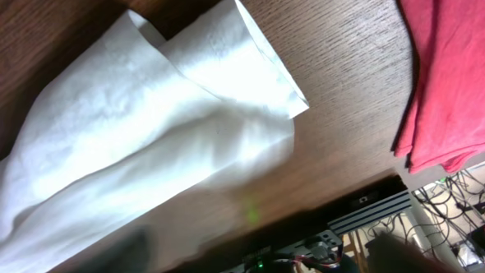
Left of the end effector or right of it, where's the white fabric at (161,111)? left
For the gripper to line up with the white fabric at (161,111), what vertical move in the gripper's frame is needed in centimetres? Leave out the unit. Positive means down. -2.4
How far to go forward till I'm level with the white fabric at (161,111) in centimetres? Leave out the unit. 7.4
